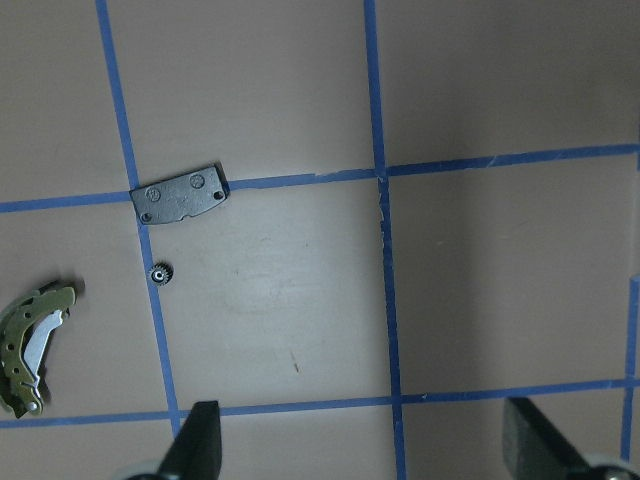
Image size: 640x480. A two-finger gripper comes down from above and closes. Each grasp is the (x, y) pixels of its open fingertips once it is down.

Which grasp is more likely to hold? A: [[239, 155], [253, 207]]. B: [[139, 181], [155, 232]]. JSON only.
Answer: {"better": "B", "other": "misses"}

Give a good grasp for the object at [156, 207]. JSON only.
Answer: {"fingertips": [[148, 164], [170, 241]]}

